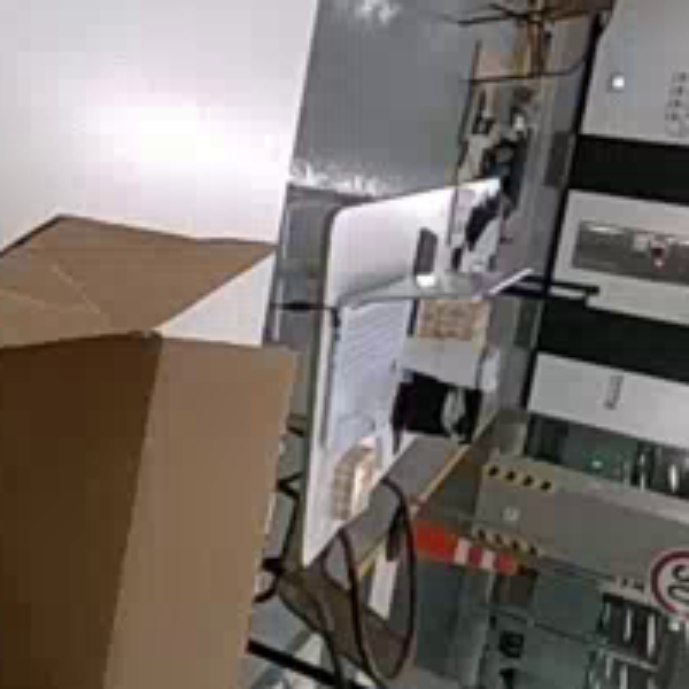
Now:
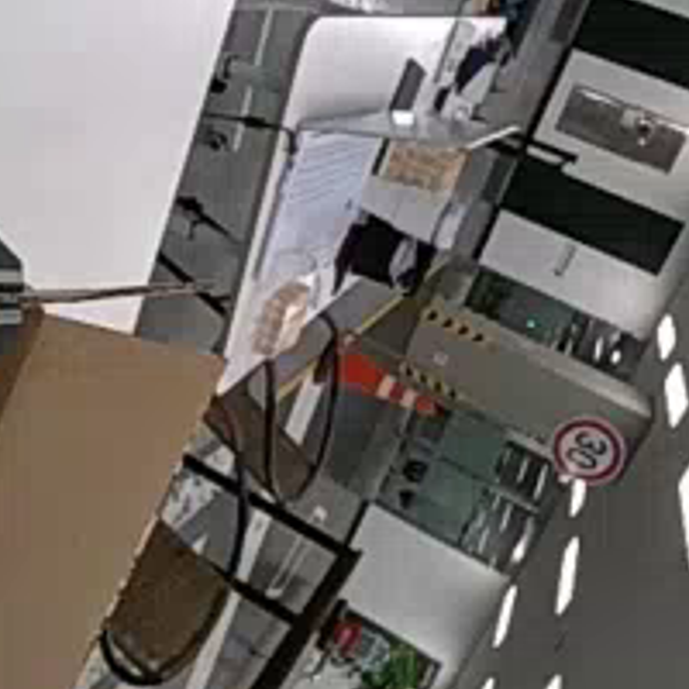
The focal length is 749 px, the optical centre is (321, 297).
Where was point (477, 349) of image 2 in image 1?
[547, 498]
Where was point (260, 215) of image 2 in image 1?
[317, 388]
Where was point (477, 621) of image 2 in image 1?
out of view
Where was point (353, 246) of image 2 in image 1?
[403, 405]
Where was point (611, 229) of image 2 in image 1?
[652, 351]
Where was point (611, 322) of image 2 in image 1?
[679, 446]
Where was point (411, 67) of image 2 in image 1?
[425, 235]
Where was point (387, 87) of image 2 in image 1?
[407, 256]
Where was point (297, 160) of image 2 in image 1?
[342, 332]
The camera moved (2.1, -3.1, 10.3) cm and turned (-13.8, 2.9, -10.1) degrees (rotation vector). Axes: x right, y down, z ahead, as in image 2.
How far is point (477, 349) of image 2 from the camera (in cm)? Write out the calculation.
Match in image 1: (547, 498)
Lens distortion: small
Corrected for the turn = (547, 498) rotated by (13.8, -2.9, 10.1) degrees = (477, 344)
Parallax in y = 344 − 349 = -5 px, too small to triangulate
Depth by eye ≈ 790.0 cm
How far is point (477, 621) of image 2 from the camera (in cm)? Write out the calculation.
Match in image 1: out of view, so can't triangulate
Depth by eye ≈ 960.1 cm
